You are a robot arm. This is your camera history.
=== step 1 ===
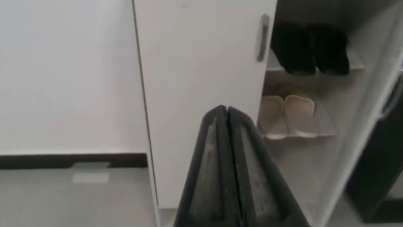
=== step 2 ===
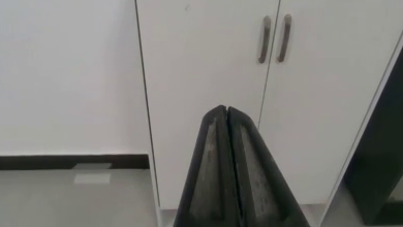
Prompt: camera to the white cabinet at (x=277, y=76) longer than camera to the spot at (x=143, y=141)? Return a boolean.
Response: False

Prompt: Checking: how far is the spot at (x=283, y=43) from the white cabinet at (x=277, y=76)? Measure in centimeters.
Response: 8.8

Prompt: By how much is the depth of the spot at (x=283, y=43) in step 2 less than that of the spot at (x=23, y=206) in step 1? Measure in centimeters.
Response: 50.6

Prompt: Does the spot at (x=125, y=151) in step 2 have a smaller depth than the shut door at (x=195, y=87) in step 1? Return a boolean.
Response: False

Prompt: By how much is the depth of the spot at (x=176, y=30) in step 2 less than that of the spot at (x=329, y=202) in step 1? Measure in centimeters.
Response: 40.8

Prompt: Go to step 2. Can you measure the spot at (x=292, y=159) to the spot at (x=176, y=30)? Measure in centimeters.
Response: 51.3

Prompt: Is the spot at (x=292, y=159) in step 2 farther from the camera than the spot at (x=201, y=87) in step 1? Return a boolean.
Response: True

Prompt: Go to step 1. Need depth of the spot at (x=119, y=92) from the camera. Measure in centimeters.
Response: 115.7

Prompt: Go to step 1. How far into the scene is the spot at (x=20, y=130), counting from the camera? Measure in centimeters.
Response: 123.2

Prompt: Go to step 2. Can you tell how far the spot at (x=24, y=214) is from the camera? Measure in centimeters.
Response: 120.0

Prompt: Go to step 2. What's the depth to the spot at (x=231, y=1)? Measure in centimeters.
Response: 64.6

